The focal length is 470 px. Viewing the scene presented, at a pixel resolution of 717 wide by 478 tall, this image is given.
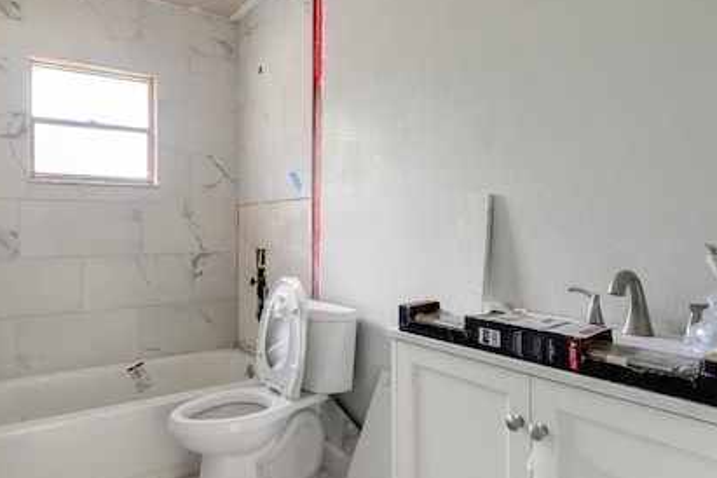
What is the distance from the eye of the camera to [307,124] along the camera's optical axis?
255 cm

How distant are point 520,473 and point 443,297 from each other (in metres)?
0.79

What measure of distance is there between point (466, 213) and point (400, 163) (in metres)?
0.42

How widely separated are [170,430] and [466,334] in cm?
146

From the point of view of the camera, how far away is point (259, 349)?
2.33 meters

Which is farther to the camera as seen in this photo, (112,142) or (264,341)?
(112,142)

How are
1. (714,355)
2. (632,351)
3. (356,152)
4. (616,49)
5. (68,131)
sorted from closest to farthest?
1. (714,355)
2. (632,351)
3. (616,49)
4. (356,152)
5. (68,131)

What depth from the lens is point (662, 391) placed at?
0.91 meters

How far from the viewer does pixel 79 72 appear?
8.84 feet

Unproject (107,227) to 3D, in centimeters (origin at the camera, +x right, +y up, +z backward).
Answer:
(-155, 7, -276)

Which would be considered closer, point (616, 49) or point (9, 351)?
point (616, 49)

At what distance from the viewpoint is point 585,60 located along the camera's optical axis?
55.6 inches

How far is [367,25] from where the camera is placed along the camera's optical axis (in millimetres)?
2161

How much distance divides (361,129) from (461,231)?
0.75 m

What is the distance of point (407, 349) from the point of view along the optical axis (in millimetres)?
1403

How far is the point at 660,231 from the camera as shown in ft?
4.23

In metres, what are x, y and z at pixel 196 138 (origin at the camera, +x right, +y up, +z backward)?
(-1.11, 0.68, -3.07)

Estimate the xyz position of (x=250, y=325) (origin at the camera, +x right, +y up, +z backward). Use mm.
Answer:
(-730, -568, -3095)

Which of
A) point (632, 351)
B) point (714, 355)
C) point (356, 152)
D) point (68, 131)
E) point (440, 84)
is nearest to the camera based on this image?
point (714, 355)

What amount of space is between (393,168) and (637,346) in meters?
1.18

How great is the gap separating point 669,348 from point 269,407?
158cm

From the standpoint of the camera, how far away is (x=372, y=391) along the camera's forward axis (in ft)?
7.30

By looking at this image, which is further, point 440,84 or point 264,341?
point 264,341
